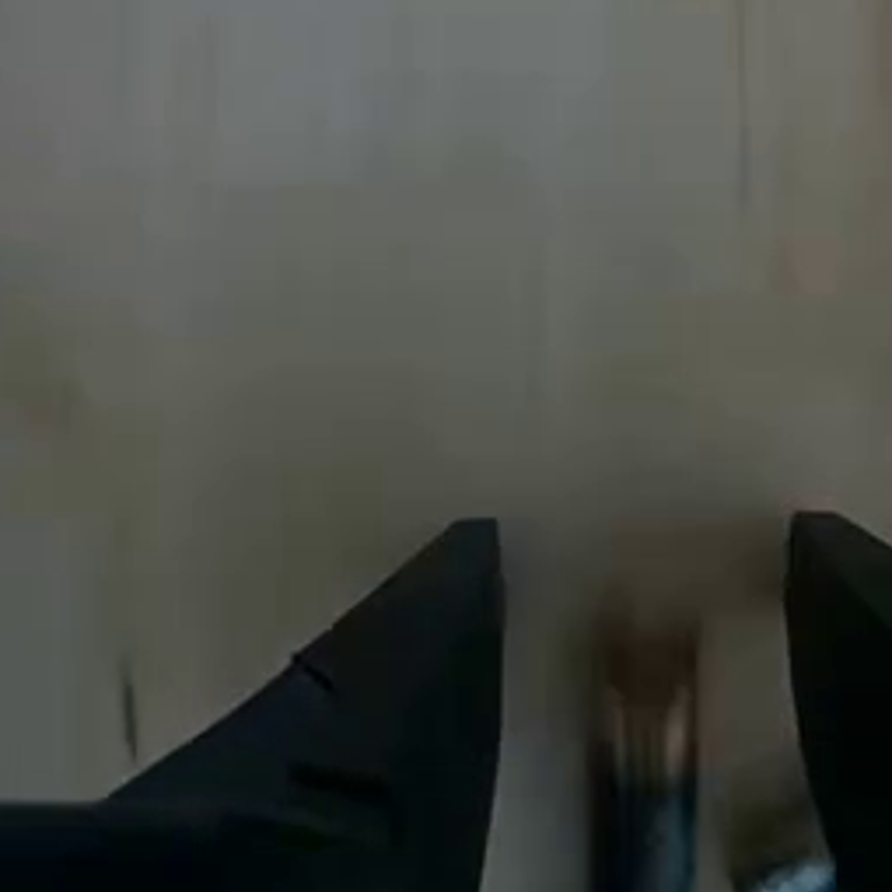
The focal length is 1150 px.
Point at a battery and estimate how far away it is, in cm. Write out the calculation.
Position in the image: (641, 785)
Endpoints: (590, 799), (699, 800)
Apparent span = sqrt((699 - 590)^2 + (800 - 799)^2) = 109 px
Actual span ≈ 1.1 cm
Distance = focal length * actual span / apparent span = 1150 * 1.1 / 109 = 11.6 cm
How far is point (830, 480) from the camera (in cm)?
11.1
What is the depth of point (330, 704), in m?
0.07
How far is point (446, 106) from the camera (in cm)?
10.5
